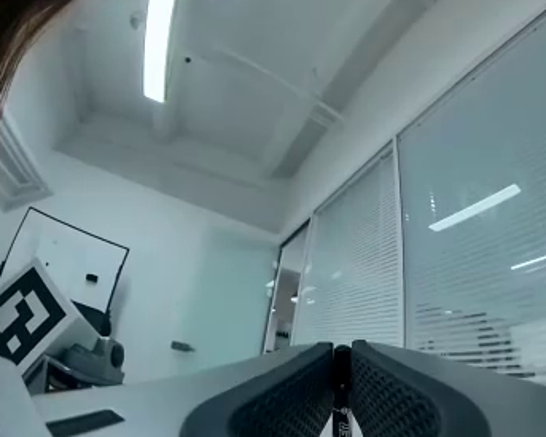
[request] Is it the spot at x=231, y=375 or the spot at x=196, y=217 that's closer to the camera?
[reply] the spot at x=231, y=375
[request] What's the camera's distance to the spot at x=228, y=24?
[reply] 1.89 meters
[request] What depth does the camera see the spot at x=288, y=281 at?
[reply] 2.75 meters
[request] Need depth of the spot at x=411, y=181 from the camera.
[reply] 0.99 meters
[request] What's the camera depth reading for the spot at x=263, y=429?
[reply] 0.07 meters
[request] Please give distance of the spot at x=228, y=24 from the spot at x=196, y=217.
[reply] 1.96 meters
[request] Give the depth of the spot at x=330, y=173 relative to the camera.
[reply] 2.05 meters
